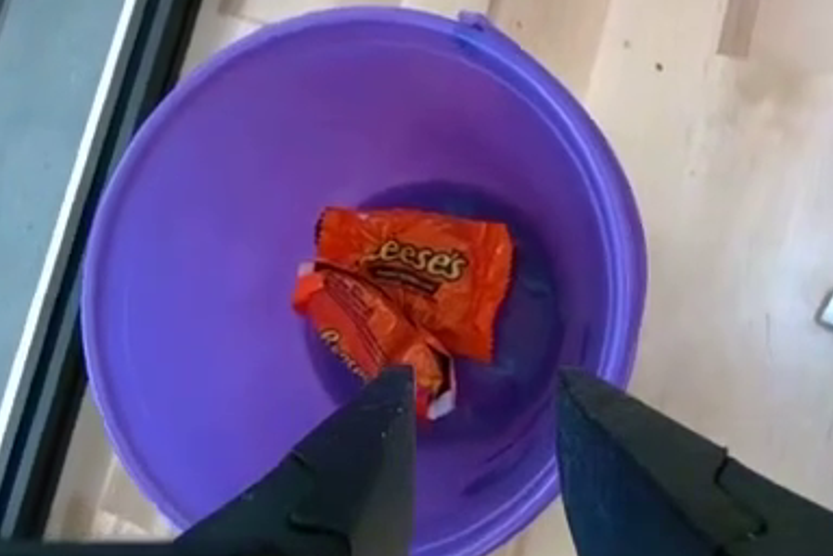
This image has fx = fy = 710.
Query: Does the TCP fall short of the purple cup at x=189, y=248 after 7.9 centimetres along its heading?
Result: Yes
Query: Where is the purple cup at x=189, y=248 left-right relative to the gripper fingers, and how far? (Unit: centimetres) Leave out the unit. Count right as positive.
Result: -8.4
